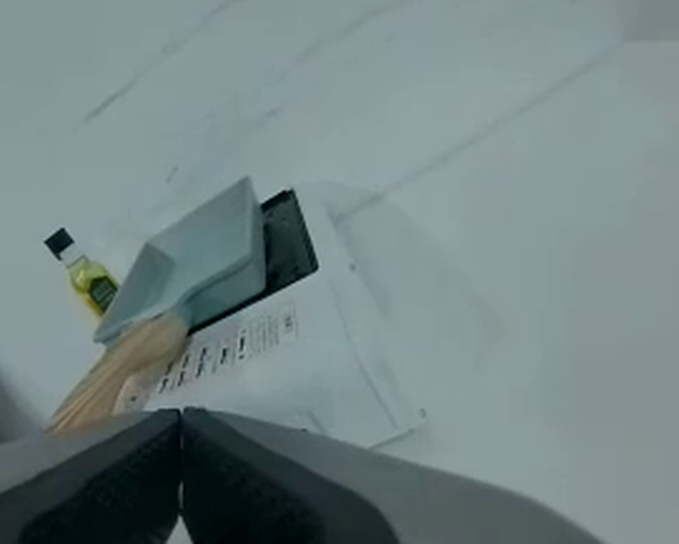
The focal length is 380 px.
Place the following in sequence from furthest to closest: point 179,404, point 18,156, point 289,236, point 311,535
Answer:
point 18,156 → point 289,236 → point 179,404 → point 311,535

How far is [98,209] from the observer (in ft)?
1.503

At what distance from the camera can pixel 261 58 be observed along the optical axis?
417 mm

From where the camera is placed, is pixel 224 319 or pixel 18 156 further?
pixel 18 156

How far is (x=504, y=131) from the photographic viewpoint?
48.3 centimetres

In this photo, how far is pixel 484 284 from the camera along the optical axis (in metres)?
0.306

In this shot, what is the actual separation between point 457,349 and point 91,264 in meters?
0.426

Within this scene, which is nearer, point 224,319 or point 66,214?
point 224,319

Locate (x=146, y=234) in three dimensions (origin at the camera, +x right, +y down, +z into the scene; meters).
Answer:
(-0.269, -0.051, 0.489)

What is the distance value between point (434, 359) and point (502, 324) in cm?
5.0

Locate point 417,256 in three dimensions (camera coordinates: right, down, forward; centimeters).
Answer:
(7.2, -1.3, 37.3)

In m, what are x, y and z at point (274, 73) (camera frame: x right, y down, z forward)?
(-0.066, -0.241, 0.428)

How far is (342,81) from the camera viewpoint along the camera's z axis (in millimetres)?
448

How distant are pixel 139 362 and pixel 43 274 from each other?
450 millimetres

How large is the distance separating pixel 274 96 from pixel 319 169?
0.110 meters

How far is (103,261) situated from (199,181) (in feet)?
0.669

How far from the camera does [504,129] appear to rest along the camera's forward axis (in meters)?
0.488

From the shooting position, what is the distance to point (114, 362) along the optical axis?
0.638ft

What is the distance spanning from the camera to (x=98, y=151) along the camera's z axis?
0.421 meters

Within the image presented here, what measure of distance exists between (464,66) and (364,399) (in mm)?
440

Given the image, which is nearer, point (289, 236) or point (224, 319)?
point (224, 319)

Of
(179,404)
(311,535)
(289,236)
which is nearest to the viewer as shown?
(311,535)

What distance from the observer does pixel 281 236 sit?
0.346 metres
